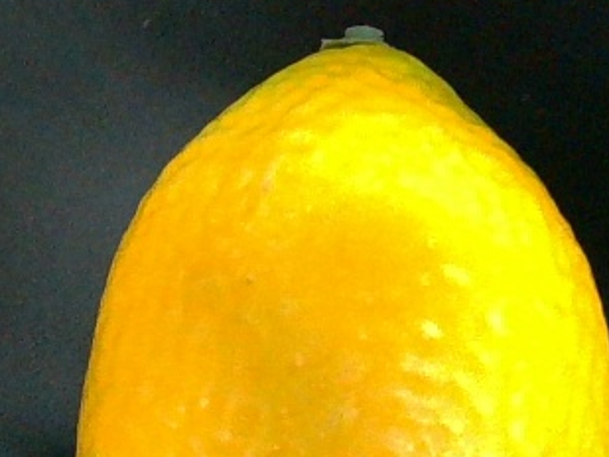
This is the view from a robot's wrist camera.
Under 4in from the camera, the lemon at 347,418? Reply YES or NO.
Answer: YES
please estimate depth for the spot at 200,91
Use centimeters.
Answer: 15.2cm
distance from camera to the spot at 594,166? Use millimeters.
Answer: 151mm
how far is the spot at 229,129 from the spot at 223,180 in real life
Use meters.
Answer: 0.007m
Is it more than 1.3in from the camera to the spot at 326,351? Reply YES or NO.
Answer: YES
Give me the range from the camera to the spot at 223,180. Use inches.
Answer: 2.8in
